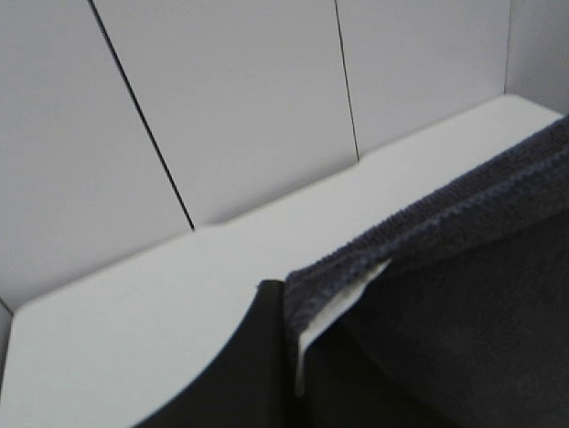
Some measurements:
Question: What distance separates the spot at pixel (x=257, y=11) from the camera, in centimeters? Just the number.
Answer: 70.6

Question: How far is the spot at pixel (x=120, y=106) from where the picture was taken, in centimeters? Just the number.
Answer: 70.0

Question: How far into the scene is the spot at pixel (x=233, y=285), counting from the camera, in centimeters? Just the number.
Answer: 76.8

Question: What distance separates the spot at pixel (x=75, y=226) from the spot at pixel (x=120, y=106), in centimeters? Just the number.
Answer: 22.8

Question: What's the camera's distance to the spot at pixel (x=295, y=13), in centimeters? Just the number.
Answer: 73.2

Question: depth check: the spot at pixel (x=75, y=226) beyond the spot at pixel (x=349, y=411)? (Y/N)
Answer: Y

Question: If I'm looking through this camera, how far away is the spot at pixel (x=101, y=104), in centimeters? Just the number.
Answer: 68.7

